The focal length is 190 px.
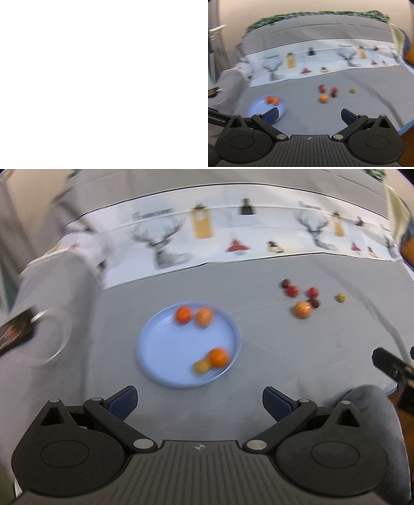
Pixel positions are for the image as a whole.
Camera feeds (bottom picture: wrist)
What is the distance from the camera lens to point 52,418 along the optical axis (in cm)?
7.0

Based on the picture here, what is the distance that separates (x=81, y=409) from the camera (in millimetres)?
84

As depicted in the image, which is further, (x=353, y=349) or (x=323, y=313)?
(x=323, y=313)

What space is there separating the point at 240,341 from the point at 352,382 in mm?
268

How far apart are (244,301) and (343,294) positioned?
1.074 feet

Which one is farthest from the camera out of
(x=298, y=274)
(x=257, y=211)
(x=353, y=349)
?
(x=257, y=211)

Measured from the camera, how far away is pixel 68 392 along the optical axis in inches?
10.97

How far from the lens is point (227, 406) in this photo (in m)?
0.318

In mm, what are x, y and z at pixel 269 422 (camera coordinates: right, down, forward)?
(115, 138, 293)

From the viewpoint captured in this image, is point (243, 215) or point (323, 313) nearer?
point (323, 313)

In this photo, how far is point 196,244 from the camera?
0.588m

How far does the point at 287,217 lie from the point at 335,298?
37.5 cm

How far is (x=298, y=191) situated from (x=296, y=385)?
71.5 cm

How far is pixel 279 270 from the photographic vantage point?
525mm

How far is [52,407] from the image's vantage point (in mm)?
73

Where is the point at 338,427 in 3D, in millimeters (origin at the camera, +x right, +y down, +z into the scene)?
(58, 36, 60)

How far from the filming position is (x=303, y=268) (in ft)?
1.726
